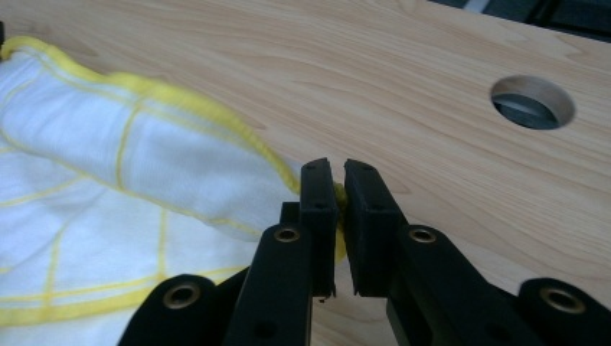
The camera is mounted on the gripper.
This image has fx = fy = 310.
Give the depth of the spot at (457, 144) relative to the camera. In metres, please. 0.188
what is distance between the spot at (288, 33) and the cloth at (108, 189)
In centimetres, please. 18.0
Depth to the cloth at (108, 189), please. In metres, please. 0.178
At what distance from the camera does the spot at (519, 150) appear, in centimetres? 18.3
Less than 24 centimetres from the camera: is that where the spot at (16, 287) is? Yes.
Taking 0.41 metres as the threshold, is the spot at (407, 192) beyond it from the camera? No.
